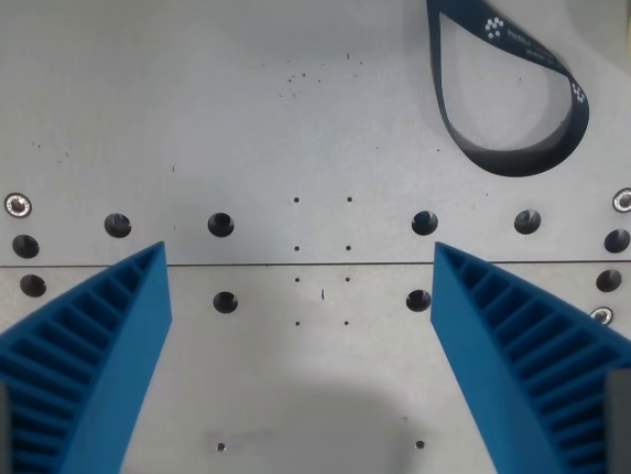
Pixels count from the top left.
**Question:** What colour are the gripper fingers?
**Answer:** Blue

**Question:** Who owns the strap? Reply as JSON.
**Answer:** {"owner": null, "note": "can't tell from the photo"}

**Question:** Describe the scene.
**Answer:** Two blue ribbed gripper fingers reach over a pale grey metal surface with a seam across it and many drilled holes. A dark strap with white printing lies in a loop near the top right.

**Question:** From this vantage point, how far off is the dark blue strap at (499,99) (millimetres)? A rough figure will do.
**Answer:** About 429 millimetres from the camera.

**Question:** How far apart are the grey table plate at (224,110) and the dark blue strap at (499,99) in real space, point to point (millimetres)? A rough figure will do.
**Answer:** I get 175 millimetres.

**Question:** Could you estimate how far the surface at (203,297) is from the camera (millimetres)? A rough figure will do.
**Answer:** Approximately 480 millimetres.

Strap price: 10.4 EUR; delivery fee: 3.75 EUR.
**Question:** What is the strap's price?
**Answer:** 10.4 EUR

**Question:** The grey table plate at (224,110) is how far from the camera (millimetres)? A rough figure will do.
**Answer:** I'd estimate 425 millimetres.

